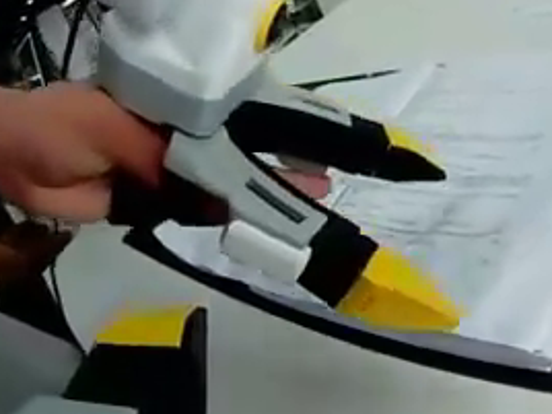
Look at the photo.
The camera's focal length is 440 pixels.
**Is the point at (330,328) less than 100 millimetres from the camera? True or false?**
False

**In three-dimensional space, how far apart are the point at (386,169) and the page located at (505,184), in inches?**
3.2 inches

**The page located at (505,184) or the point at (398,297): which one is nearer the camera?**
The point at (398,297)

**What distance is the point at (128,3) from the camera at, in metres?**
0.141 metres

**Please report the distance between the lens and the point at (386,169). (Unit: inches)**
9.5 inches

